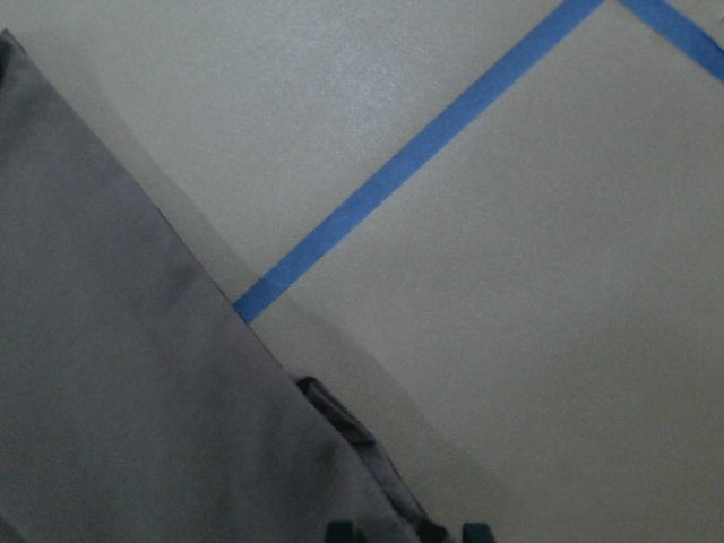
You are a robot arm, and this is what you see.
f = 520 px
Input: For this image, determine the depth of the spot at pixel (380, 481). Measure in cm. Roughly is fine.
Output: Roughly 17 cm
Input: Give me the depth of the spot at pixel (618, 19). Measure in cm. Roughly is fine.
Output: Roughly 18 cm
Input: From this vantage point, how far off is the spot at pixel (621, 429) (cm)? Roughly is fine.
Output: Roughly 16 cm
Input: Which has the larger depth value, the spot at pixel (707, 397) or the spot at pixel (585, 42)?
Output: The spot at pixel (585, 42)
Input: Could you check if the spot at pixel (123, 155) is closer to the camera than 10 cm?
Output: No
